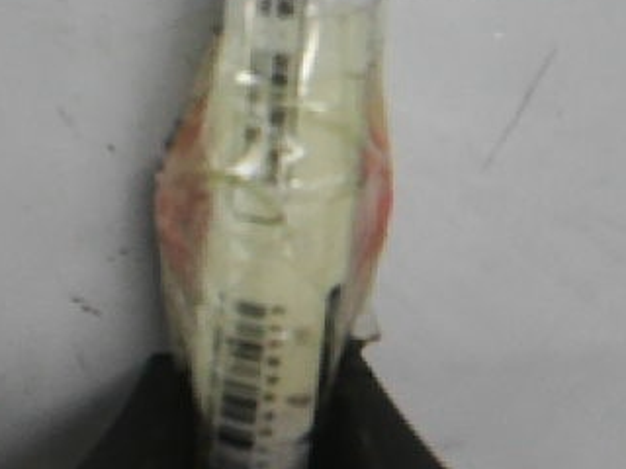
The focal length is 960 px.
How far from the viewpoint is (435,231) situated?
0.131 m

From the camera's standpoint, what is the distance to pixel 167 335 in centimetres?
12.4

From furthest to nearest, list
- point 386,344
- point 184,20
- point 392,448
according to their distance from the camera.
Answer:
point 386,344, point 184,20, point 392,448

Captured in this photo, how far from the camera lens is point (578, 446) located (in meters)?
0.148

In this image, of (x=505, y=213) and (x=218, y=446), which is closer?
(x=218, y=446)

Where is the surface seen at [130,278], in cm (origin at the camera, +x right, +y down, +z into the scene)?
(-2.3, 0.6, 12.1)

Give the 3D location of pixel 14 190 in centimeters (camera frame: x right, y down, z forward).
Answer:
(-3.7, -0.5, 11.8)

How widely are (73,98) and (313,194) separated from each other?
0.038 m

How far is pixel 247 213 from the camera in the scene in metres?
0.095

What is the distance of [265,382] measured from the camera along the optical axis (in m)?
0.100

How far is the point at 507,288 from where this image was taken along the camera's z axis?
0.448 feet

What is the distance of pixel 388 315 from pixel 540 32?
1.69 inches

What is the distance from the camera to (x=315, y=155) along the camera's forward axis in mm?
94

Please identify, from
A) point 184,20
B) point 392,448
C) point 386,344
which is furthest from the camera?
point 386,344

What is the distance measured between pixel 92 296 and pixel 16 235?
12 mm

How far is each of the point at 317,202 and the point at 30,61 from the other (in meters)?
0.043

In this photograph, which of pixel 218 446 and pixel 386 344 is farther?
pixel 386 344

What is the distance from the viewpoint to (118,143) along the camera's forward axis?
0.387ft

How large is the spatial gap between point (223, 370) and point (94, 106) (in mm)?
38

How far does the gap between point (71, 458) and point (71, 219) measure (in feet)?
0.101

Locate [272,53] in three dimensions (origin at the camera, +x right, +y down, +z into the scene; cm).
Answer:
(-0.4, -1.7, 9.0)

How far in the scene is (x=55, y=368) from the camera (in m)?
0.122
